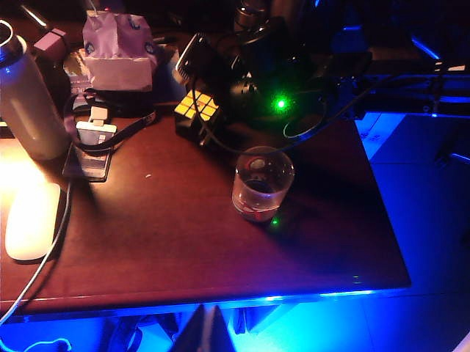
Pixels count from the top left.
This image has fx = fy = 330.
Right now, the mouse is 44.0cm from the gripper tips.
